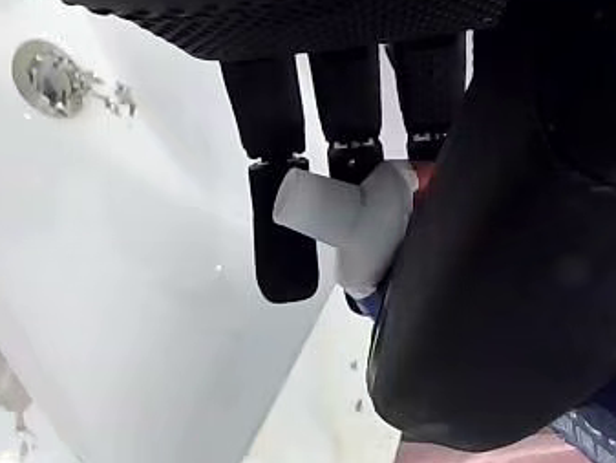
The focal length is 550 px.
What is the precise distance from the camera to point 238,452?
36.0cm

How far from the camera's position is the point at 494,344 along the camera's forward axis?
0.069 metres

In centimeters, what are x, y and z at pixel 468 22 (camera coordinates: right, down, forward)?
(2.3, -3.0, 7.7)

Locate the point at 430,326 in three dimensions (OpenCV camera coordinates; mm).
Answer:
(16, 13, 72)

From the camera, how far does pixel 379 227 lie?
0.111 meters

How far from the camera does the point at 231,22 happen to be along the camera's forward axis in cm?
8.1

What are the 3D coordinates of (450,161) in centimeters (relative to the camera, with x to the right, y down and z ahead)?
(1.7, -0.8, 6.3)

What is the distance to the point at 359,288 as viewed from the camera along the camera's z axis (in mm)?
113

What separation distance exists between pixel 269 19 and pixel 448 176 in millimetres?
36

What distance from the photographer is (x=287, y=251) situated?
0.503ft

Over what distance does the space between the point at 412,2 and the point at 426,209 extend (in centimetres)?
2.8

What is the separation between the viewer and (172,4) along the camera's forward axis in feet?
0.241

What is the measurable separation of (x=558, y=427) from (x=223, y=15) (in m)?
0.084

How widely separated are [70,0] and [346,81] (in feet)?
0.230

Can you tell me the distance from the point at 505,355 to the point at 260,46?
0.061 m

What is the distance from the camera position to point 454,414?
0.273ft

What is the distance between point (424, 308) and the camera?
7.2 cm
